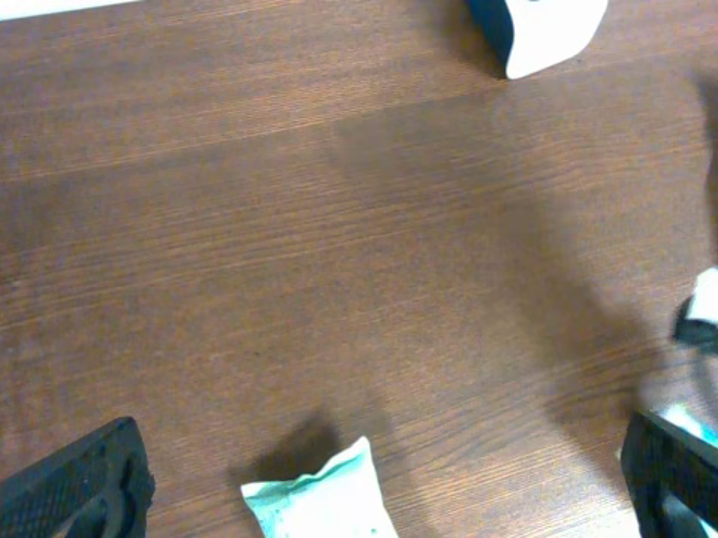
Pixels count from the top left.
Query: Estimate how far from the lens pixel (112, 217) is.
Result: 369 millimeters
Query: Where along the depth axis is pixel (54, 73), counting from the camera?
Result: 400 millimeters
Query: depth of pixel (391, 217)
Result: 374 millimeters
Query: From the camera, how far is pixel (112, 245)?
Result: 363 millimeters
Query: Can you tell how far pixel (83, 223) is from the camera?
Result: 367 millimeters
Query: What's the range from the camera to pixel (434, 260)?
Result: 366 millimeters
